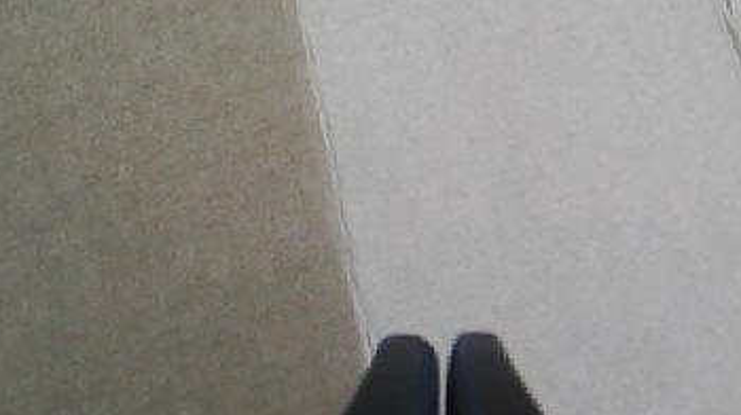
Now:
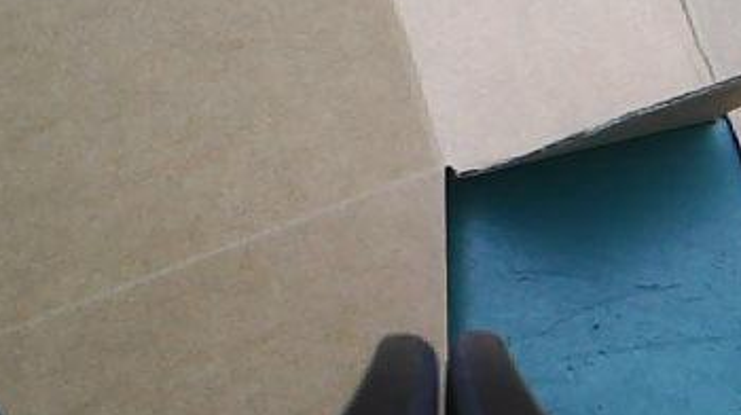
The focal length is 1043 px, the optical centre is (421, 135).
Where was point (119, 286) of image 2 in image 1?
out of view
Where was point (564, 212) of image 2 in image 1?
out of view
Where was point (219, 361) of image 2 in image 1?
out of view
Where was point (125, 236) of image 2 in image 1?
out of view
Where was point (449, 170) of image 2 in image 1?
out of view
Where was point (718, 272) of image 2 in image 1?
out of view
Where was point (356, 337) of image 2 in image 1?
out of view
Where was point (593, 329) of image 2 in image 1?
out of view
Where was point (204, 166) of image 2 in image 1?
out of view
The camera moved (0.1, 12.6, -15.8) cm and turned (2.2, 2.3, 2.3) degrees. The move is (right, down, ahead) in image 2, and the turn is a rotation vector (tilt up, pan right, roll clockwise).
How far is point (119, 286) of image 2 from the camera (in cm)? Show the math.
Match in image 1: out of view, so can't triangulate
Depth by eye ≈ 35.8 cm
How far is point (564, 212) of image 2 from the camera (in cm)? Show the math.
Match in image 1: out of view, so can't triangulate
Depth by eye ≈ 35.2 cm
